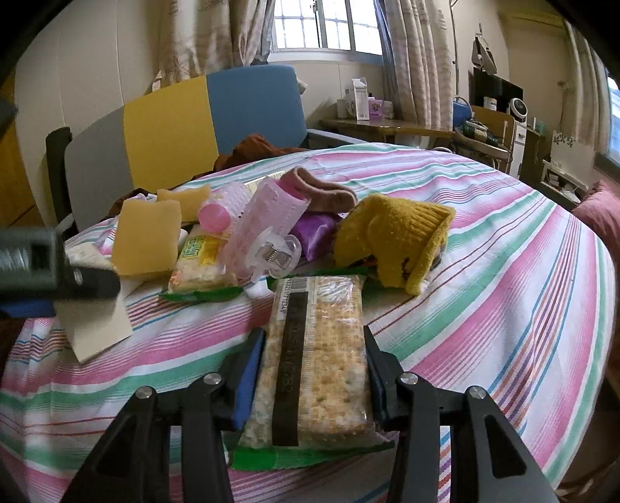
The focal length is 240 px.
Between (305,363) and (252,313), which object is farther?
(252,313)

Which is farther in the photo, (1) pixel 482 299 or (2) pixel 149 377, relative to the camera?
(1) pixel 482 299

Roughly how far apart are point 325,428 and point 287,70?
1137mm

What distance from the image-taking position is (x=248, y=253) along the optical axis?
5.31 inches

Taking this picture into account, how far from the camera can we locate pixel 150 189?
75.2 cm

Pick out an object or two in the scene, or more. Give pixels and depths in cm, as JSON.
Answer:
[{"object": "table", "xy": [504, 271], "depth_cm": 14.6}, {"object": "cracker pack", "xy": [315, 356], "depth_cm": 9.4}]

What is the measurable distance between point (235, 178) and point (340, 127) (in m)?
0.858

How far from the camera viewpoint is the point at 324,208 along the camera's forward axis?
163 mm

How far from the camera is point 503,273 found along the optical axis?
0.145 metres

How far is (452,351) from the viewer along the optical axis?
10.5 centimetres

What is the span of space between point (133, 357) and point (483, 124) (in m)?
2.237

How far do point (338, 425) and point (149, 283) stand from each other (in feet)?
0.603

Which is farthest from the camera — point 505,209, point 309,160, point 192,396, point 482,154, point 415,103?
point 482,154

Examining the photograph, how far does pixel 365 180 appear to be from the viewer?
32.1 centimetres

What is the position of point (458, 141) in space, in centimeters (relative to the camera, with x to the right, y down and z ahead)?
(99.0, -85.4, 116.2)

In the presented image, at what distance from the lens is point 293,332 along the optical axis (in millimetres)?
105

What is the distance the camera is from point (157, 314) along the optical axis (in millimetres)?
143

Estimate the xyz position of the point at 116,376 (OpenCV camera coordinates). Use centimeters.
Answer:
(-11.9, 6.5, 10.0)
